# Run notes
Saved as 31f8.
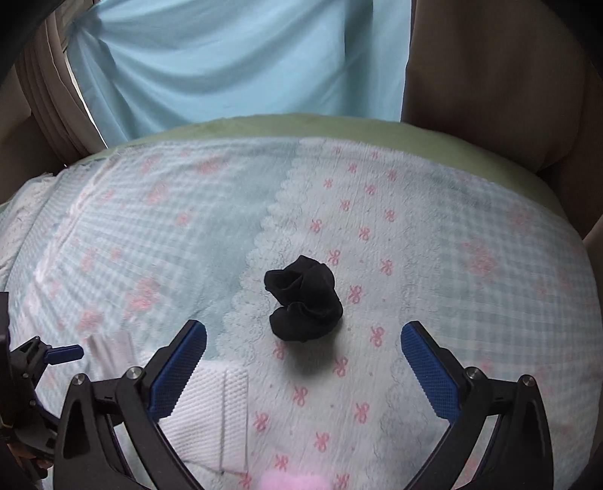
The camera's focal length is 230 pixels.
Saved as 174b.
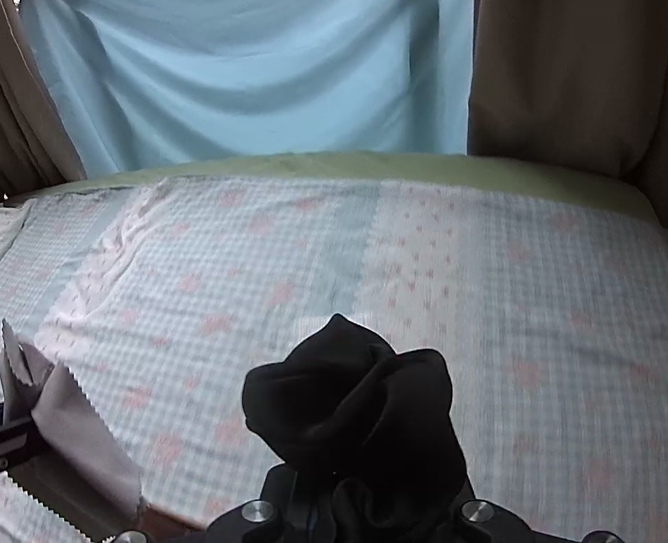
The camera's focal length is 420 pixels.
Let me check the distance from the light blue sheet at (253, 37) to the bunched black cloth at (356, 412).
1.047 m
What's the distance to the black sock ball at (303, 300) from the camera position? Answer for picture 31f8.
0.144 m
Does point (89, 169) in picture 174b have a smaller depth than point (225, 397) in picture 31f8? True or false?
False
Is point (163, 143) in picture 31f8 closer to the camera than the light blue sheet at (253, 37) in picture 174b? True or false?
True
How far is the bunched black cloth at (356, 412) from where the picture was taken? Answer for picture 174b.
0.087 m
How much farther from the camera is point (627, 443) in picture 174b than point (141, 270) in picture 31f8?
0.149 m
